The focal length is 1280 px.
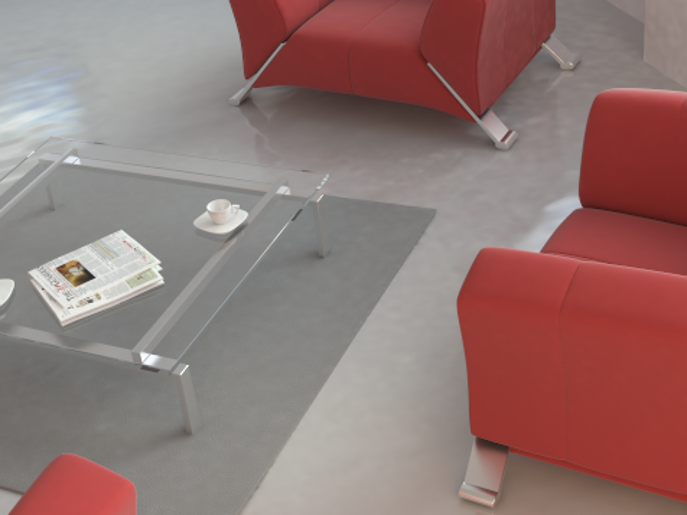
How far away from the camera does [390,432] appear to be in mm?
3694

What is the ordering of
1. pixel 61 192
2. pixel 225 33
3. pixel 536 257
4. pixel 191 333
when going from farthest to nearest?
pixel 225 33, pixel 61 192, pixel 191 333, pixel 536 257

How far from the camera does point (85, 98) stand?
5.70 meters

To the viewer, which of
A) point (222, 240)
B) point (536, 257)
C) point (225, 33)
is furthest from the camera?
point (225, 33)

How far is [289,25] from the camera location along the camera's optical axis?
5133mm

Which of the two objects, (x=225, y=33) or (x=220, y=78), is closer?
(x=220, y=78)

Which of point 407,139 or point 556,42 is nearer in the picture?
point 407,139

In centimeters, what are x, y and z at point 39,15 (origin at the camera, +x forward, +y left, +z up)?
(658, 159, 127)

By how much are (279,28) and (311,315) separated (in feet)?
4.80

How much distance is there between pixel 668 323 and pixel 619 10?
3.28 meters

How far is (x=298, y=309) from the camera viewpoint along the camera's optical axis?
4.22 metres

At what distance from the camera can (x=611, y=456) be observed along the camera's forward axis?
325 cm

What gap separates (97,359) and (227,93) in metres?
2.14

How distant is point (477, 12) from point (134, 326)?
1.79m

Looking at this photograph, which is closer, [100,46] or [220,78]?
[220,78]

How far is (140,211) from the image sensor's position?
427 cm

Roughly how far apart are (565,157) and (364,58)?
2.82 feet

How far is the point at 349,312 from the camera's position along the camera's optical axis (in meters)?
4.18

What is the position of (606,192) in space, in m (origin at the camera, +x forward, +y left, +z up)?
(3.83, -0.78, 0.19)

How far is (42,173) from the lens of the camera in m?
4.56

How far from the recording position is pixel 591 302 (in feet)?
9.85

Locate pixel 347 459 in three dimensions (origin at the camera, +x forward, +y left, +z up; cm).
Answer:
(362, -1, -57)

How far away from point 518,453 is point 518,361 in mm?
343
